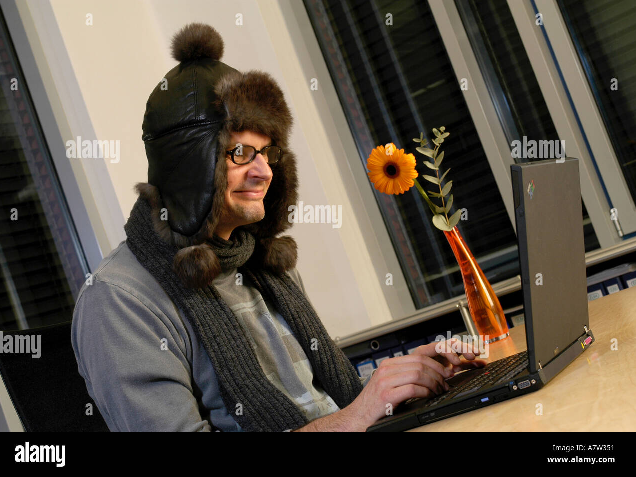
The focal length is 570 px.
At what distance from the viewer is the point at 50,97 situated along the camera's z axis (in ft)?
7.93

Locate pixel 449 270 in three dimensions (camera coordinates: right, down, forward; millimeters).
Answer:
(623, 153, 2706)

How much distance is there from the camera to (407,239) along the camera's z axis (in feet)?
9.12

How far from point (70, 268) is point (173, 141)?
139 cm

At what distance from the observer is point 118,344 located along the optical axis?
1089 millimetres

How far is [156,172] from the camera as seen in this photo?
4.64 ft

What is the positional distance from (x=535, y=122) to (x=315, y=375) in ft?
5.29

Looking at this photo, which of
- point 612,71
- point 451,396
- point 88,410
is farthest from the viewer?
point 612,71

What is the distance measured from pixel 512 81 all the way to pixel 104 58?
69.6 inches

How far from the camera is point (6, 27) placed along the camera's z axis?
2458 mm

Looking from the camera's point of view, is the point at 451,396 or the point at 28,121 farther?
the point at 28,121

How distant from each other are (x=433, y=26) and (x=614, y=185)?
1.08 m

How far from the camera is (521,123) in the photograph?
2.50m

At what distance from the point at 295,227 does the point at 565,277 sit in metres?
1.78

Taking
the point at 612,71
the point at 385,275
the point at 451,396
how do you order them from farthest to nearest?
1. the point at 385,275
2. the point at 612,71
3. the point at 451,396

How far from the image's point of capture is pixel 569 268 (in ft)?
3.11

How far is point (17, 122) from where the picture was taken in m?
2.46

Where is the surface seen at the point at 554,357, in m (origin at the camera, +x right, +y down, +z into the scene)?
(0.36, 0.18, 0.86)

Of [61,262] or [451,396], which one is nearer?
[451,396]

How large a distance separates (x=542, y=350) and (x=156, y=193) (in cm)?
97

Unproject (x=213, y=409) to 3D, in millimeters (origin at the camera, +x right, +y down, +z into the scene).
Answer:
(-228, 372, 1240)

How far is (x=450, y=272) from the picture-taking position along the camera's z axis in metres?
2.70
